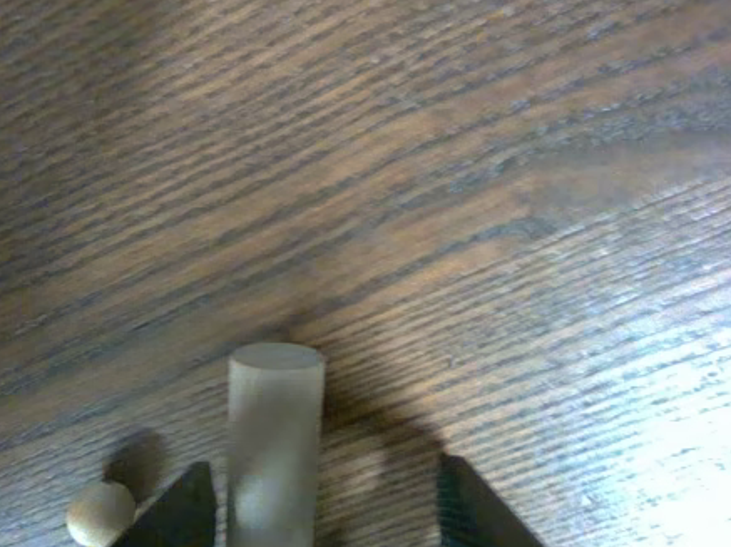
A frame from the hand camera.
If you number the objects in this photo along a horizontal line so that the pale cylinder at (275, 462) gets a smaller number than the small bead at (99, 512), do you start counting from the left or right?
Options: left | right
right

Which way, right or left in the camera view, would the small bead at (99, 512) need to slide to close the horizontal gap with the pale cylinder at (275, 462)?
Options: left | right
right

